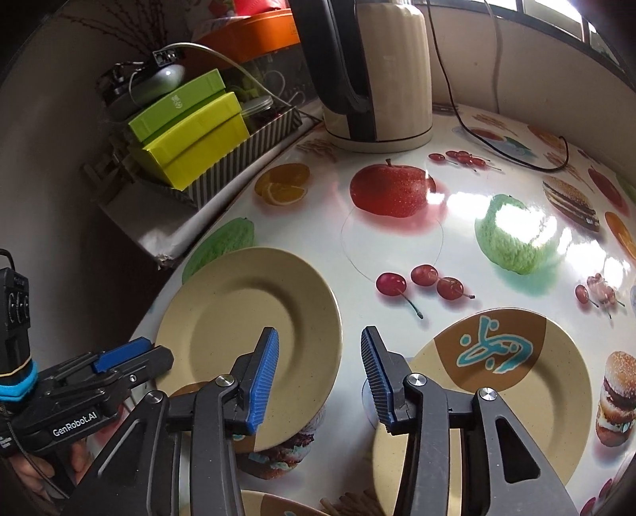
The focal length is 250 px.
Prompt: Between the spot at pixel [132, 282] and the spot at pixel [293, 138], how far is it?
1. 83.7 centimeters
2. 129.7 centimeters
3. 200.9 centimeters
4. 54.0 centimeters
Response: 1

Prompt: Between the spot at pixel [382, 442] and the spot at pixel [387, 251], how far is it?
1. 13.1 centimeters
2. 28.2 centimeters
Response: 1

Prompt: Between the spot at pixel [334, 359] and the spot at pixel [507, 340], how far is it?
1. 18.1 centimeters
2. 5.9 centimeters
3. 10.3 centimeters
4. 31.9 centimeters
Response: 3

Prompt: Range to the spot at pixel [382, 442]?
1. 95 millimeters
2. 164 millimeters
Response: 1

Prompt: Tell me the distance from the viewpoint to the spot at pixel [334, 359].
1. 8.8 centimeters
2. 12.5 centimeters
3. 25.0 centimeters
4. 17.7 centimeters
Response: 2

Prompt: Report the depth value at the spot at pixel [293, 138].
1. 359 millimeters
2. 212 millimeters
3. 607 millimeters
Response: 1

